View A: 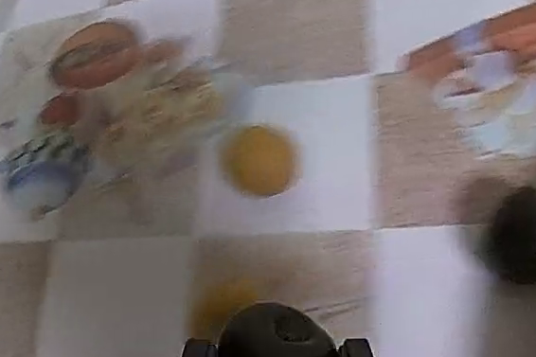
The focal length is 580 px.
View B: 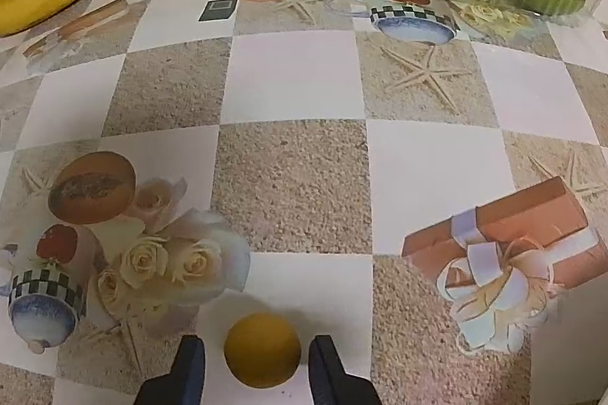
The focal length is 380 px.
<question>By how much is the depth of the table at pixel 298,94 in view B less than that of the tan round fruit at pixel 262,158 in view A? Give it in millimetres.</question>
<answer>26 millimetres.</answer>
